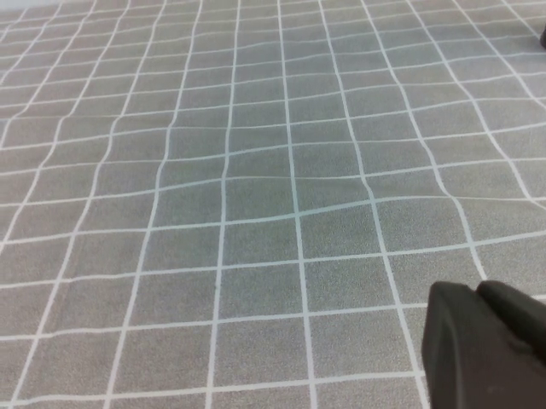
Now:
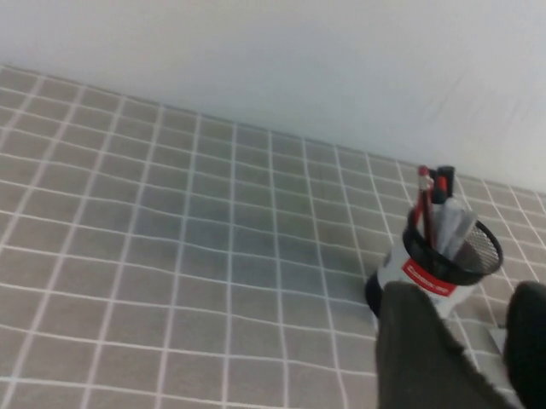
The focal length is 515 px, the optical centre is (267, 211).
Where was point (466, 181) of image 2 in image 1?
out of view
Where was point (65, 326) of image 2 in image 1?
[251, 121]
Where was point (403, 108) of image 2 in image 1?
out of view
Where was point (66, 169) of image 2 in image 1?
[215, 37]
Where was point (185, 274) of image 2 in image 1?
[344, 72]
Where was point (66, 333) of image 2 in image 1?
[253, 124]
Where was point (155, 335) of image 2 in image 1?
[331, 111]
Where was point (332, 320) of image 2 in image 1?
[510, 68]
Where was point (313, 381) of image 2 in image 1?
[505, 109]
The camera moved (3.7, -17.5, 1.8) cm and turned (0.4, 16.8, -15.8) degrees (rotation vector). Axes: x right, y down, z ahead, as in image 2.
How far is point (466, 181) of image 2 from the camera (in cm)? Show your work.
Same point in image 1: out of view, so can't triangulate
Estimated depth: about 73.9 cm
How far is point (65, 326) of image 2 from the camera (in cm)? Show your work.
Same point in image 1: (251, 121)
Lens distortion: small
With the camera's turn undone = (251, 121) rotated by (-0.4, -16.8, 15.8) degrees = (123, 98)
Parallax in y = 98 - 326 = -228 px
Pixels from centre = 98 - 211 = -113 px
Depth = (focal length * move down - pixels from centre * move ahead) / parallax = (515 * (-17.5) - (-113) * 1.8) / (-228) = (-9012.5 - (-203.4)) / (-228) = -8809.1 / (-228) = 38.6 cm
